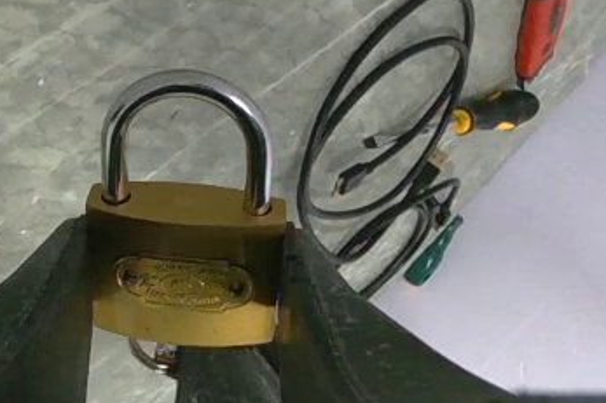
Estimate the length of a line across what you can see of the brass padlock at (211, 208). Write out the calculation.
Actual span: about 3.6 cm
Endpoints: (86, 208), (285, 208)
Apparent span = 285 - 86 = 199 px
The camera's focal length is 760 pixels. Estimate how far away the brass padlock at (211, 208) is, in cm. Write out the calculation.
Depth = focal length * actual span / apparent span = 760 * 3.6 / 199 = 13.7 cm
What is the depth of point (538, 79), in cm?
63.3
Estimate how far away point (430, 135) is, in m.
0.508
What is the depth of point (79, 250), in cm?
12.6
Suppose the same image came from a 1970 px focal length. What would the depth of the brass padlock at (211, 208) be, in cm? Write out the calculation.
Depth = focal length * actual span / apparent span = 1970 * 3.6 / 199 = 35.6 cm
